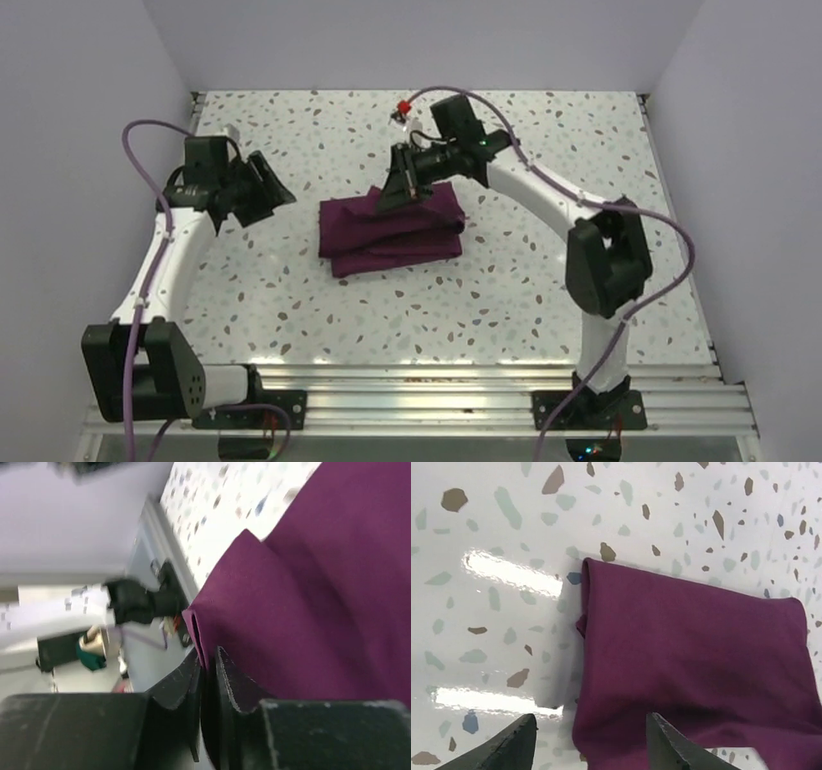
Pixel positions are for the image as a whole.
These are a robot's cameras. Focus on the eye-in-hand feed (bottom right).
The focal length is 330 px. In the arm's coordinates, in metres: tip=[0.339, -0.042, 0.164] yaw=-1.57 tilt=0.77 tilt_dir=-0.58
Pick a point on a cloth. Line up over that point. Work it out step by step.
Cloth: at (696, 660)
Spot straight below the gripper: (514, 657)
Gap right in the image: about 0.176 m
Gap up in the image: about -0.013 m
Image right, in the arm's axes = (cos(yaw), sin(yaw)) = (cos(-1.57), sin(-1.57)) = (0.001, -1.000)
Image up, in the arm's axes = (-sin(yaw), cos(yaw)) = (1.000, 0.001)
Move = gap right * image right + gap up * image up = 0.176 * (0.001, -1.000) + (-0.013) * (1.000, 0.001) = (-0.013, -0.176) m
Target = tip + move = (0.339, -0.042) + (-0.013, -0.176) = (0.326, -0.218) m
Length of the move = sqrt((-0.013)^2 + (-0.176)^2) = 0.176 m
Lined up already (within 0.02 m)? 0.176 >= 0.02, so no
